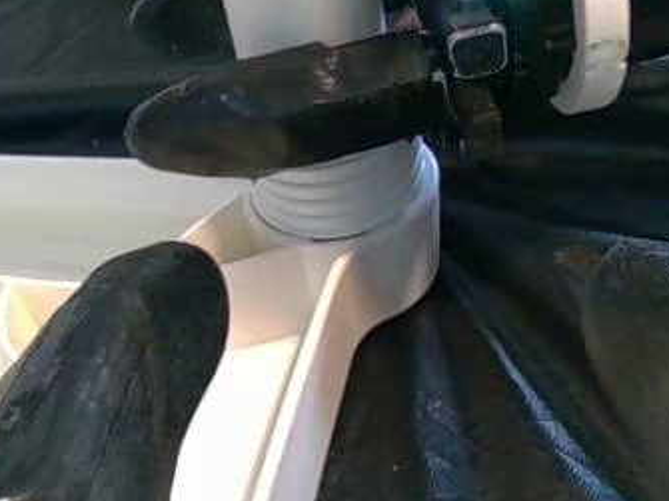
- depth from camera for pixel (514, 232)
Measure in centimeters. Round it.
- 23 cm
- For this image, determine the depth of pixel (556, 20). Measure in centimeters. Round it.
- 17 cm
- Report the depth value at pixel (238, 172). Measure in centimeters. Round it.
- 17 cm
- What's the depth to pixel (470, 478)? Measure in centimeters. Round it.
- 18 cm
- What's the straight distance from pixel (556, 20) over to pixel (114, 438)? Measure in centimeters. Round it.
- 13 cm
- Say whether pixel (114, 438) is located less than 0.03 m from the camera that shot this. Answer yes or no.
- no
